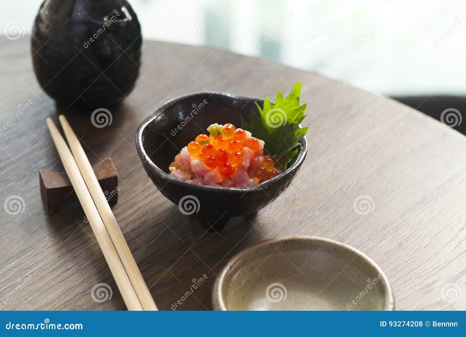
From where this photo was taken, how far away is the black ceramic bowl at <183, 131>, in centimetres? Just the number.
42.0

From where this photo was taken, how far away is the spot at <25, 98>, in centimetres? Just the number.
49.8

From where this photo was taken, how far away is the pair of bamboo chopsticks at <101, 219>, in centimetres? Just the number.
37.4

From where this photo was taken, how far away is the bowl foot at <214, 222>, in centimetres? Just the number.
37.6

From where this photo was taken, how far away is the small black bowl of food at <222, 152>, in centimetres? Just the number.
36.0

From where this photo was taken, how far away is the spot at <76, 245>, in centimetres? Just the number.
37.2

